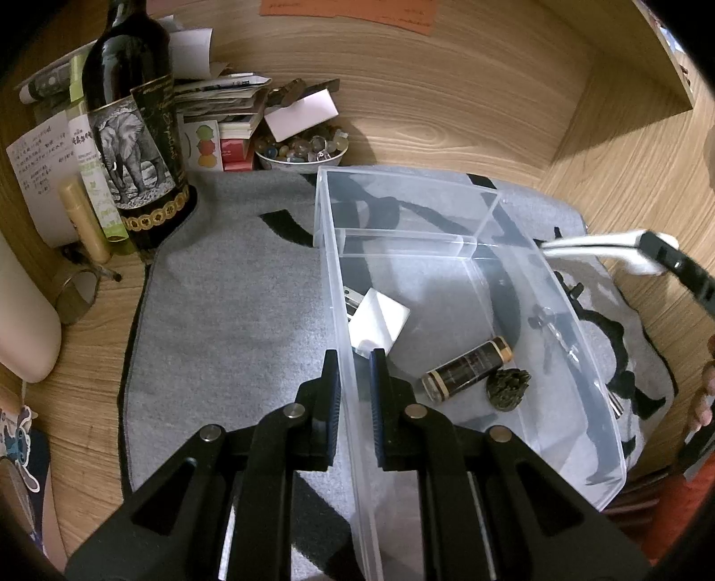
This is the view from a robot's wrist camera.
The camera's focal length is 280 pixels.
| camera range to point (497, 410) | 17.1 cm |
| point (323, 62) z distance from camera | 24.6 cm |
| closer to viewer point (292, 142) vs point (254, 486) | point (254, 486) |
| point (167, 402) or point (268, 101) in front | point (167, 402) |
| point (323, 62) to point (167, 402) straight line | 37.4 cm |
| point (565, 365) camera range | 14.8 cm |
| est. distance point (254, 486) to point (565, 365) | 19.9 cm |
